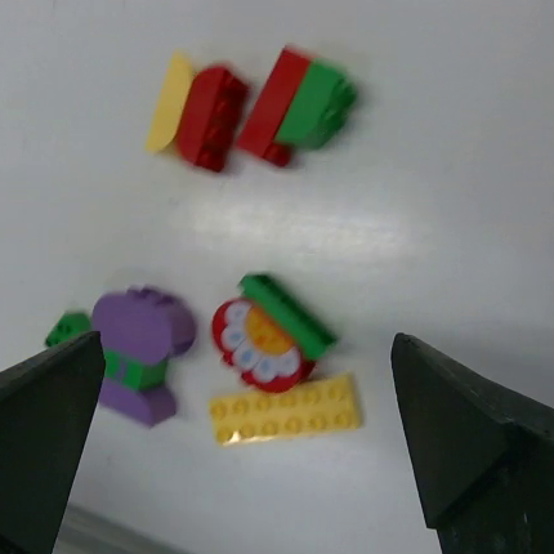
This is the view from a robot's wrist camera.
Out of the small green brick at 326,94 and the yellow plate at 178,81, which is closer to where the gripper's fingertips are? -> small green brick
Taking the small green brick at 326,94 as the fixed target, in which direction, right or left, must the purple rounded brick at 143,324 travel within the frame? -> right
To put the purple rounded brick at 143,324 at the yellow plate at 178,81, which way in the frame must it move? Answer with up or down. -> up
